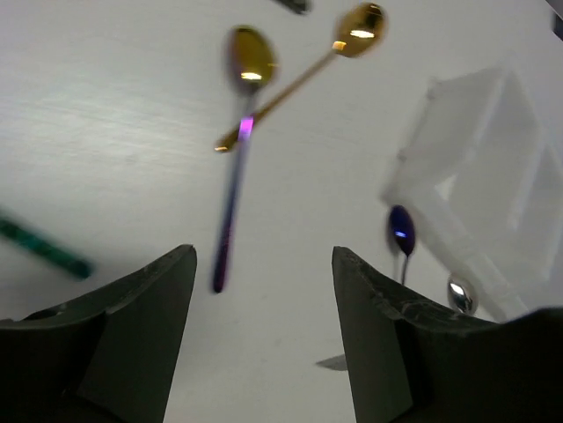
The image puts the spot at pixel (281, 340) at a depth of 30.3cm.
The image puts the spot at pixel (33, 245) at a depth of 19.7cm.
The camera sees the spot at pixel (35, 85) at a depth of 19.6cm.
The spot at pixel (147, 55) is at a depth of 22.9cm.
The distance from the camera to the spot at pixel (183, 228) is 24.9cm.
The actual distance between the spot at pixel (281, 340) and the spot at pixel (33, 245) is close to 20.3cm.
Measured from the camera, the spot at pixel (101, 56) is 21.4cm away.
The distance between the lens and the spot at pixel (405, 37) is 37.2cm.
